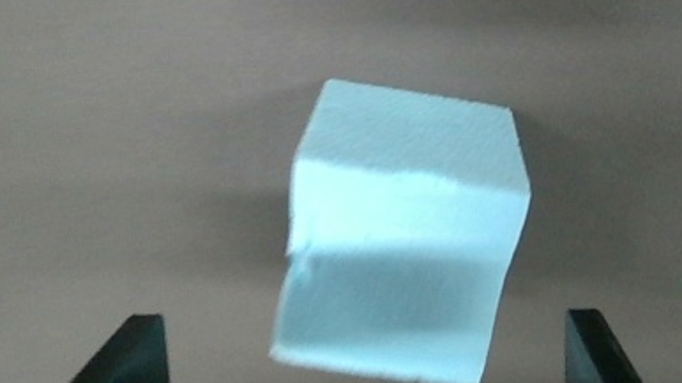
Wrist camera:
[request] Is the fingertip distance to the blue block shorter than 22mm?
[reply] no
